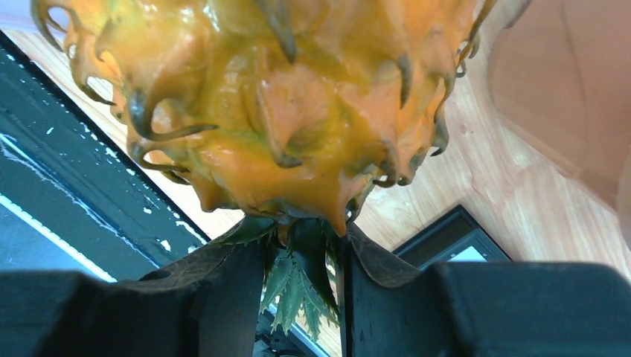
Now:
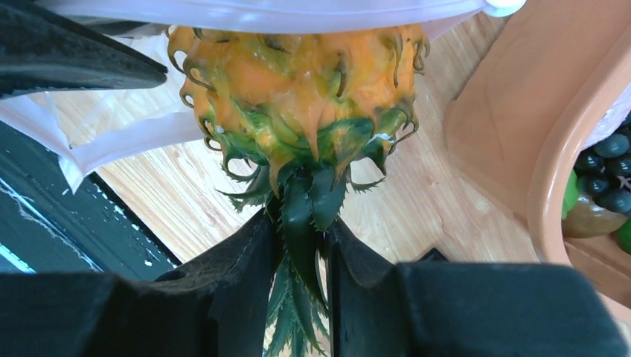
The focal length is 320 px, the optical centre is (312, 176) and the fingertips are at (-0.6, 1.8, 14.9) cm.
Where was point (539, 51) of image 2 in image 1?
out of view
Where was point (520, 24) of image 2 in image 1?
out of view
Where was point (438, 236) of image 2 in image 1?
[466, 192]
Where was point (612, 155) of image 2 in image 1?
out of view
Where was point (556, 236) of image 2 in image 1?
out of view
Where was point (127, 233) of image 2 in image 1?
[122, 178]
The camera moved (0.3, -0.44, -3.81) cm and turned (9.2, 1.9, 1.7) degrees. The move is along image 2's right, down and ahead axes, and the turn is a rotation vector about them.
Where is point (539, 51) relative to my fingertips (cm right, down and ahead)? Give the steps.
In image 1: out of view, so can't triangulate
Depth: about 19.0 cm
Right of the camera: about 13.7 cm
Down from the camera: about -7.5 cm
From the fingertips = (right, down, depth) - fingertips = (13.7, -7.5, 19.0) - (-0.6, 1.8, 14.9) = (14.3, -9.3, 4.1) cm
Would closing now pinch that exact spot? no
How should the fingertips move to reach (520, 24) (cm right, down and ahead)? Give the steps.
In image 1: out of view, so can't triangulate
Depth: about 23.1 cm
Right of the camera: about 15.2 cm
Down from the camera: about -11.2 cm
From the fingertips = (right, down, depth) - fingertips = (15.2, -11.2, 23.1) - (-0.6, 1.8, 14.9) = (15.8, -13.0, 8.2) cm
Would closing now pinch that exact spot? no
